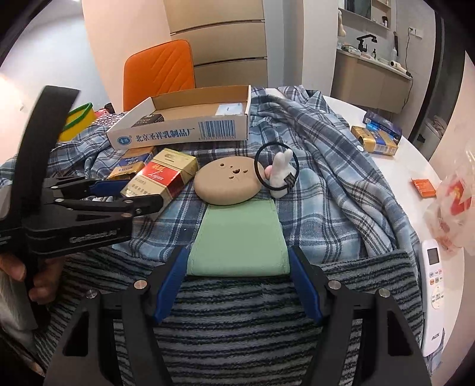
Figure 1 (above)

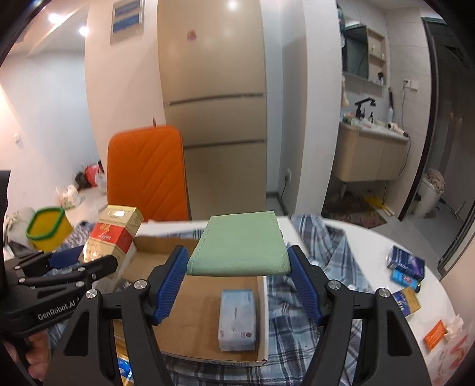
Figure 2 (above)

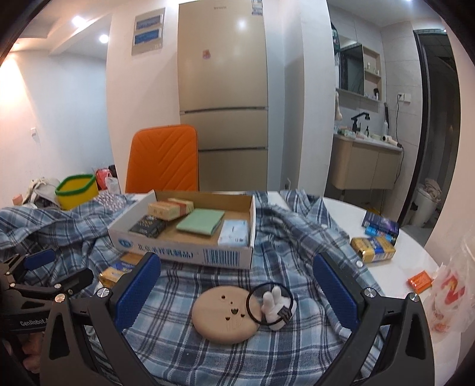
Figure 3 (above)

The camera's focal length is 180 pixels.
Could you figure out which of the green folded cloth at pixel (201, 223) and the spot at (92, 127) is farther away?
the spot at (92, 127)
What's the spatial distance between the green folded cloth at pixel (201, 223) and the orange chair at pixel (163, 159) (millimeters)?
around 447 millimetres
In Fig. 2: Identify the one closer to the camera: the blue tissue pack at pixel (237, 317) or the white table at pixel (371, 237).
the blue tissue pack
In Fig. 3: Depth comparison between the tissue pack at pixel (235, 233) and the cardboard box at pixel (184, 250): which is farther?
the tissue pack
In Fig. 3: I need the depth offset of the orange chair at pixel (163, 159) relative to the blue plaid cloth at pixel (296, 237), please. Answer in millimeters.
around 388 millimetres
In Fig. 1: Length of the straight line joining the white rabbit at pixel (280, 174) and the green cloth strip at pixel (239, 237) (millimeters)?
around 89 millimetres
